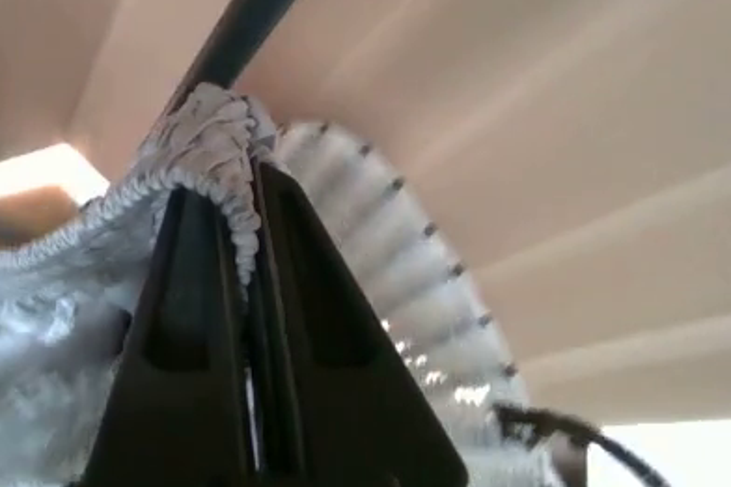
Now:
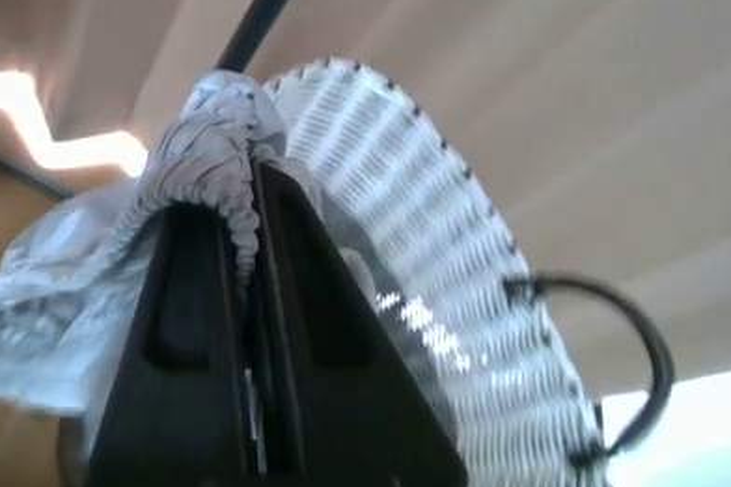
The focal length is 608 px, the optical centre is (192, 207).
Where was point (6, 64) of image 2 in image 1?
out of view
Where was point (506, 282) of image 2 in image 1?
[499, 402]
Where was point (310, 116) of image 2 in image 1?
hidden
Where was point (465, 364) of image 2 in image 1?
hidden
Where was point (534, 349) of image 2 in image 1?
out of view
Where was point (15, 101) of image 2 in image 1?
out of view
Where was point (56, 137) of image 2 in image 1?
out of view
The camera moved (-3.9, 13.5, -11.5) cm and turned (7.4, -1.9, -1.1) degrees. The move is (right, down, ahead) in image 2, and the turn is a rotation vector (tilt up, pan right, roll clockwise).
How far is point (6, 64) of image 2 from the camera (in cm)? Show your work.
Match in image 1: out of view, so can't triangulate
Depth ≈ 86.6 cm
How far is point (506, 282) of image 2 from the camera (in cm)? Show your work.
Match in image 1: (499, 402)
Lens distortion: small
Corrected for the turn = (499, 402) rotated by (-7.4, 1.9, 1.1) degrees = (537, 504)
Shift in y = 504 − 282 = 222 px
Pixels from centre = 504 − 207 = 297 px
Depth = (focal length × move down − pixels from centre × move ahead) ÷ shift = (608 × 13.5 − 297 × (-11.5)) ÷ 222 = (8208 − (-3415.5)) ÷ 222 = 11623.5 ÷ 222 = 52.4 cm
